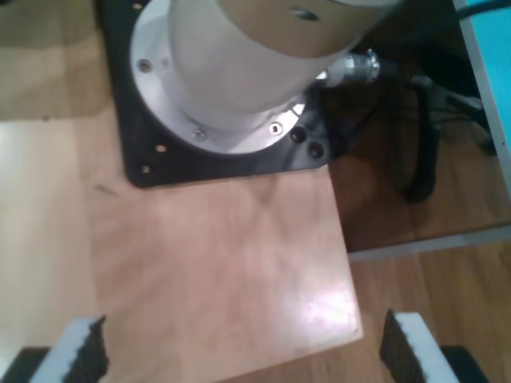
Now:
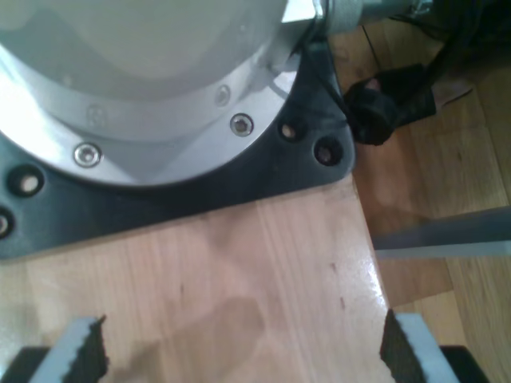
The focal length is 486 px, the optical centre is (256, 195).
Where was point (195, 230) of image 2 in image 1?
[243, 185]
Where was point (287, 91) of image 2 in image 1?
[299, 114]
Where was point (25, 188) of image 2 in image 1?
[158, 150]
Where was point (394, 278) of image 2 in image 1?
hidden
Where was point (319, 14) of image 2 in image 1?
[327, 76]
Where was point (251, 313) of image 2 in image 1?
[272, 234]
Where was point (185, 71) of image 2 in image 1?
moved
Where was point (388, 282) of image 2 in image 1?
hidden
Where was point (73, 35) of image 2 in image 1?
moved
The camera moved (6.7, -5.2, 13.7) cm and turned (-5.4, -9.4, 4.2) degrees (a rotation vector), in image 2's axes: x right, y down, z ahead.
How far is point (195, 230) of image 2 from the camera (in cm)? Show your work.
Match in image 1: (243, 185)
Lens distortion: small
With the camera's turn undone = (243, 185) rotated by (5.4, 9.4, -4.2) degrees = (321, 137)
Disparity in x = 321 - 195 = 126 px
Pixels from centre = 321 - 256 = 65 px
Depth = (focal length × move right - pixels from centre × move ahead) / disparity = (486 × 6.7 - 65 × 13.7) / 126 = (3256.2 - 890.5) / 126 = 2365.7 / 126 = 18.8 cm
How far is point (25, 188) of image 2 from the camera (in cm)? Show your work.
Match in image 1: (158, 150)
Lens distortion: small
With the camera's turn undone = (158, 150) rotated by (5.4, 9.4, -4.2) degrees = (234, 109)
Disparity in x = 234 - 25 = 209 px
Pixels from centre = 234 - 256 = -22 px
Depth = (focal length × move right - pixels from centre × move ahead) / disparity = (486 × 6.7 - (-22) × 13.7) / 209 = (3256.2 - (-301.4)) / 209 = 3557.6 / 209 = 17.0 cm
